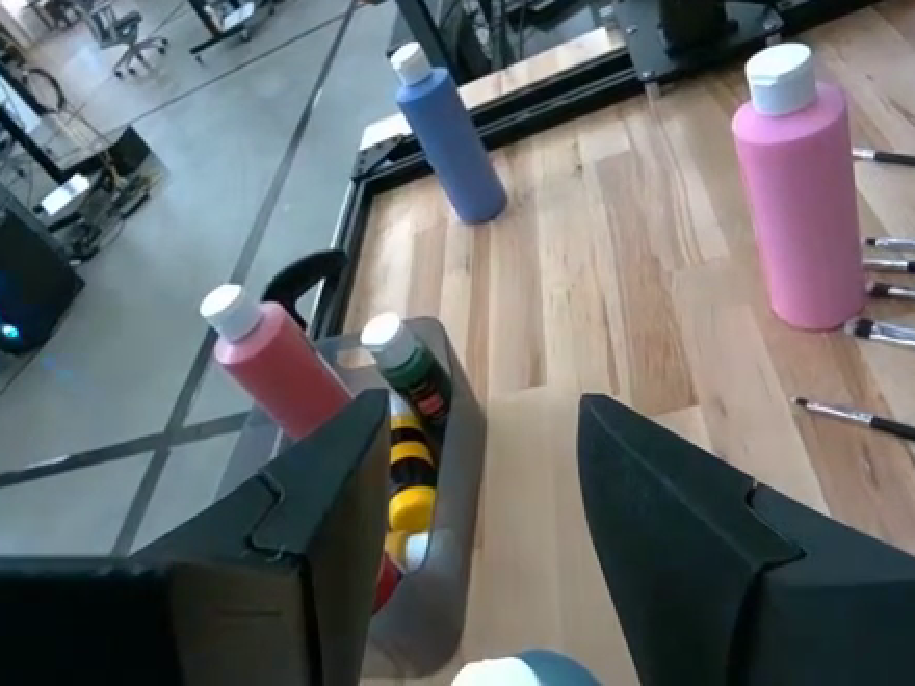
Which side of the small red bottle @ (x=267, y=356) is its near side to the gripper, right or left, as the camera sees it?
right

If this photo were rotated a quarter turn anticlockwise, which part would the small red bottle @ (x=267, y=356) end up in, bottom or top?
bottom

